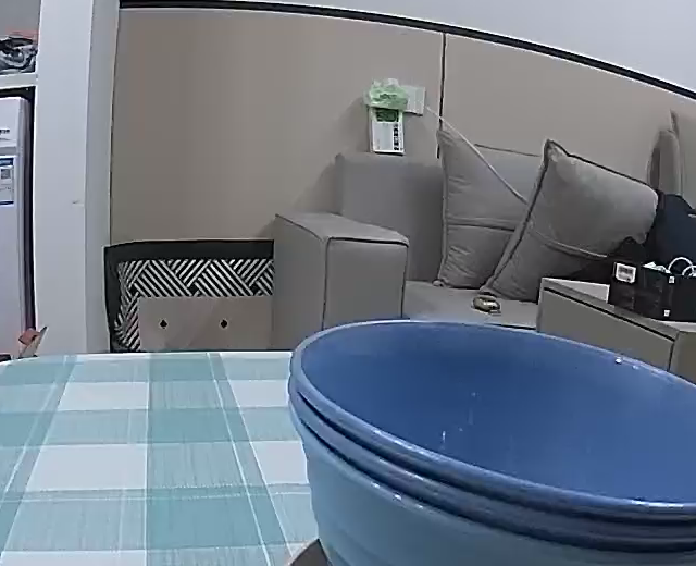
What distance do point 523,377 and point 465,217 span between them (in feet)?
5.50

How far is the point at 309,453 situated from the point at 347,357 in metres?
0.07

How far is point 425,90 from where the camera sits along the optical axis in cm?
214.6

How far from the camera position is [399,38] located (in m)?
2.11

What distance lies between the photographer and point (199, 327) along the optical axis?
2103 millimetres

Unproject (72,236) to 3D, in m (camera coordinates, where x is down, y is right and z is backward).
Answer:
(-0.130, -0.638, -1.480)

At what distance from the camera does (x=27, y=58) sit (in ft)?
4.85

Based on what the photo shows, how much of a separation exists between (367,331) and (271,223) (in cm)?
187.3

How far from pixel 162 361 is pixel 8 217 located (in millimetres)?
982

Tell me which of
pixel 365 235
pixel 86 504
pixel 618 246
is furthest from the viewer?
pixel 618 246

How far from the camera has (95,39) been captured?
1.49 metres

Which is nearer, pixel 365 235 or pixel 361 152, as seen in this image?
pixel 365 235

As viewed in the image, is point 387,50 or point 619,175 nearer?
point 619,175

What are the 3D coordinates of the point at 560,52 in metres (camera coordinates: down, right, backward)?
(-0.860, 0.765, -2.241)

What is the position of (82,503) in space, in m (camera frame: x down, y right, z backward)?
(0.123, -0.154, -0.348)

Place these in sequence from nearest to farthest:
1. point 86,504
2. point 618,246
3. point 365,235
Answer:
point 86,504, point 365,235, point 618,246

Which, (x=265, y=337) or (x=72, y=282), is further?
(x=265, y=337)

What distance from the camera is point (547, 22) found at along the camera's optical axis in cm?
223.1

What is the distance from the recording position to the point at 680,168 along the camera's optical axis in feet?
7.37

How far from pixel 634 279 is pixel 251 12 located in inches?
59.28

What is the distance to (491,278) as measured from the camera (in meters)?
1.91

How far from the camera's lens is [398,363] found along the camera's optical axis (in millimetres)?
267

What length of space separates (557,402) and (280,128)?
189.4 cm
